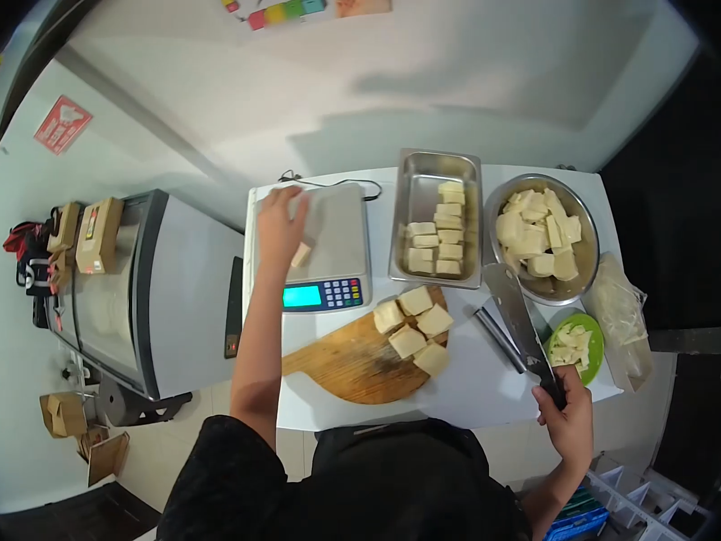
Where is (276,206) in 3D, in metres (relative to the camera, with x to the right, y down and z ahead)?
(-0.123, -0.094, 0.386)

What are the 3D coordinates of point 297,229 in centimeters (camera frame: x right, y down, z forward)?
(-9.1, -6.0, 39.3)

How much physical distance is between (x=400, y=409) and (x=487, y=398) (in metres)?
0.257

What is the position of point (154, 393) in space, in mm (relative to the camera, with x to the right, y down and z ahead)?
(-666, 386, 641)

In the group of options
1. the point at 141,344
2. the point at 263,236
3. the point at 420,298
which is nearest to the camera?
the point at 263,236

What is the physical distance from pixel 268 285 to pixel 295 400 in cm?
27.5

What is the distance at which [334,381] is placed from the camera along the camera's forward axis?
0.484 metres

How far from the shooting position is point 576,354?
15.85 inches

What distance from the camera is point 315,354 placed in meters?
0.501

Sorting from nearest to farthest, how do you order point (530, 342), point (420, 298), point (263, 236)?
1. point (530, 342)
2. point (263, 236)
3. point (420, 298)

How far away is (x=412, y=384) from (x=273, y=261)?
1.055ft

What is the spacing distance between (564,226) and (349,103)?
526 millimetres

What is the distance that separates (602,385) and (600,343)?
132mm

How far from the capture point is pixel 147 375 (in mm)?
623

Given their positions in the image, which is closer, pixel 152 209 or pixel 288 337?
pixel 288 337

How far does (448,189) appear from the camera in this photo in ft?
1.706

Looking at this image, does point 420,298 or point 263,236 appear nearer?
point 263,236

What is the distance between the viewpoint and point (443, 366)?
444 millimetres

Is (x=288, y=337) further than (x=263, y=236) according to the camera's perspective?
Yes

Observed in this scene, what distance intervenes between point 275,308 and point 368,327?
0.200 m

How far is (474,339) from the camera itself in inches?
19.36

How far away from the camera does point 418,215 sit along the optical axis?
526 mm

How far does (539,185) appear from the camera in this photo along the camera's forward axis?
0.446 metres
